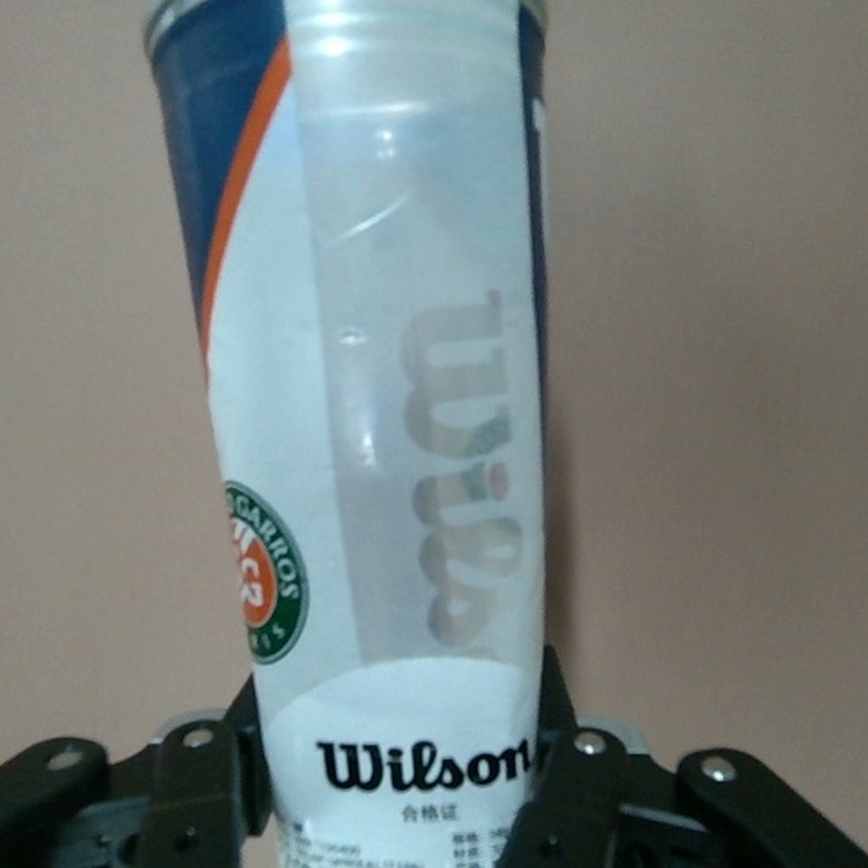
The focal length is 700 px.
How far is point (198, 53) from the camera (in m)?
0.094
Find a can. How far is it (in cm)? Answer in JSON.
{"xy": [355, 140], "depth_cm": 9.3}
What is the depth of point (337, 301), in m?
0.097
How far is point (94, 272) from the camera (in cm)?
28.4
